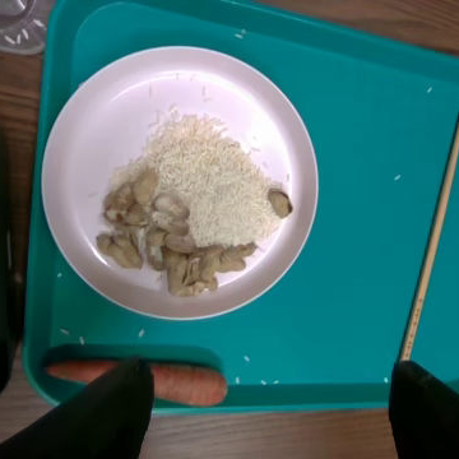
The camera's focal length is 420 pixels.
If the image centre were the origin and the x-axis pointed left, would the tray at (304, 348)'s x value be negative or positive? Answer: Negative
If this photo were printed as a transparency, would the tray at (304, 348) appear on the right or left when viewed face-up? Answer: Right
